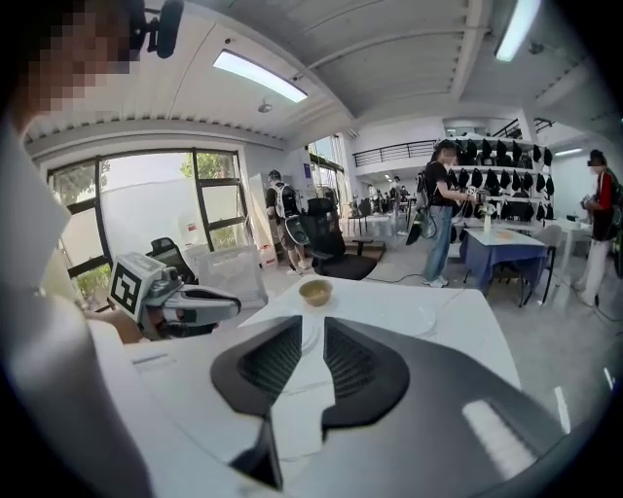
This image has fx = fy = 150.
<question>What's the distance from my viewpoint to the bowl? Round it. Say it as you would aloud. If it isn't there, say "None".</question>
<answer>fifty-two centimetres</answer>
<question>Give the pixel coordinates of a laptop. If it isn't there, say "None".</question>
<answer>None</answer>
